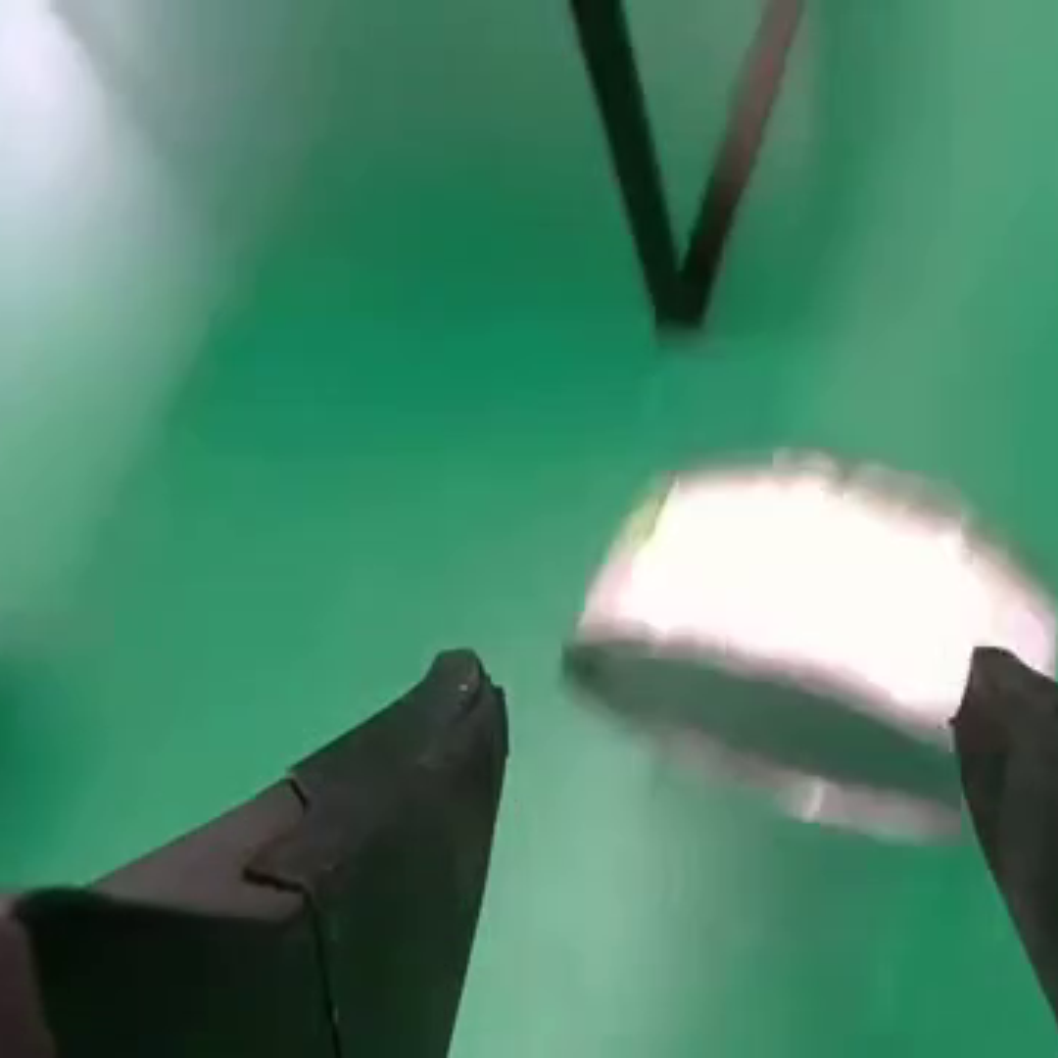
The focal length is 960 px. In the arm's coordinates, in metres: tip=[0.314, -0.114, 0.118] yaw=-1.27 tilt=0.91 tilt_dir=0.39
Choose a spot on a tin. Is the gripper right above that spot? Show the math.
Tin: pixel (809, 636)
Spot straight below the gripper: (751, 900)
Offset right in the picture ≈ 0.012 m
Offset up in the picture ≈ 0.018 m
Picture right, in the arm's axes = (cos(yaw), sin(yaw)) = (cos(-1.27), sin(-1.27)) = (0.296, -0.955)
Picture up, in the arm's axes = (-sin(yaw), cos(yaw)) = (0.955, 0.296)
Move = offset right × picture right + offset up × picture up = 0.012 × (0.296, -0.955) + 0.018 × (0.955, 0.296) = (0.021, -0.006) m
Goal = tip + move = (0.314, -0.114) + (0.021, -0.006) = (0.335, -0.120) m
Distance to move = √(0.021² + (-0.006)²) = 0.022 m
Lined up (within 0.02 m)? 0.022 ≥ 0.02, so no
